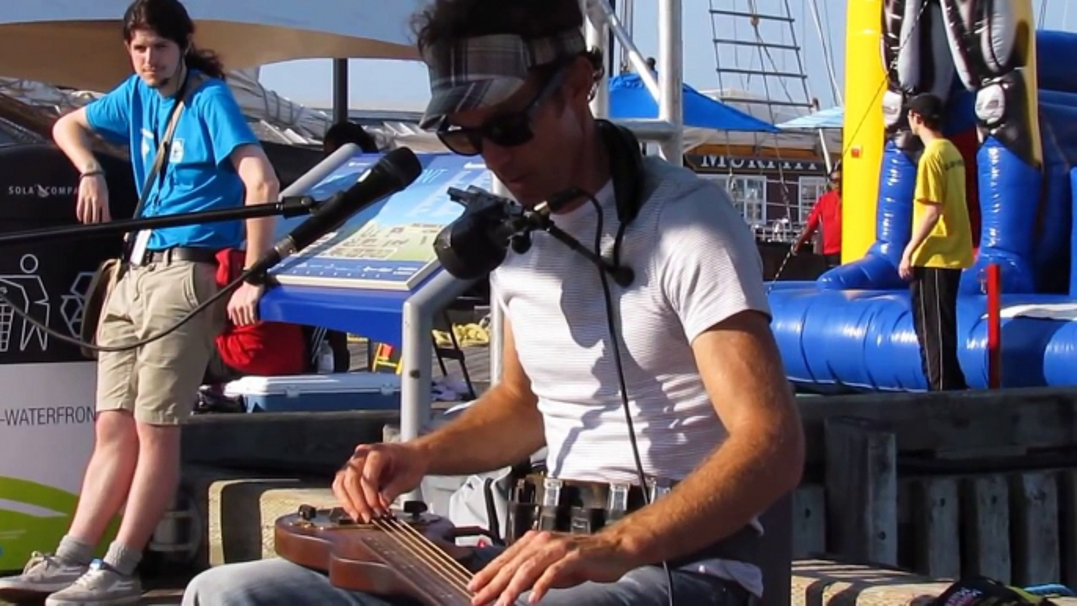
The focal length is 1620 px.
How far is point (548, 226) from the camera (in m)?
2.359
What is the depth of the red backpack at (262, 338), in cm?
465.6
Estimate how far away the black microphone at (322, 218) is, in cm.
242.4
